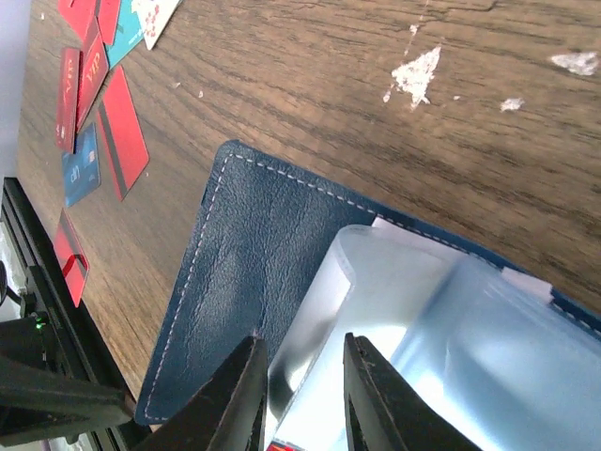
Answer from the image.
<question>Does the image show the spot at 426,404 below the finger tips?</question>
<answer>yes</answer>
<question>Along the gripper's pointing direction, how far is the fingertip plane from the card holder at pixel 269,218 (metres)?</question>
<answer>0.025 metres</answer>
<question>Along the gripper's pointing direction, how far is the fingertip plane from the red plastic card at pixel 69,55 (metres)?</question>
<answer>0.286 metres</answer>
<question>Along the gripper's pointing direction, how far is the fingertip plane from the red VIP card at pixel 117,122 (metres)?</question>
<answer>0.202 metres</answer>
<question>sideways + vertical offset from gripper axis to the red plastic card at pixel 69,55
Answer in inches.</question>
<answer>left: 8.3 inches, then up: 2.8 inches</answer>
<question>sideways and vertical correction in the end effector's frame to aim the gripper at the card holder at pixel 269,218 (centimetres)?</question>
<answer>left: 1.0 centimetres, then up: 2.9 centimetres</answer>
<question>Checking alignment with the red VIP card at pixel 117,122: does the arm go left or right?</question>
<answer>left</answer>
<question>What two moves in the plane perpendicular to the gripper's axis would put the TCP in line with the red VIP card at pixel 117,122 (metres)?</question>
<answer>left: 0.138 metres, then up: 0.027 metres</answer>
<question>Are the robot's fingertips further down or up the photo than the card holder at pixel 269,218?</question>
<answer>down</answer>
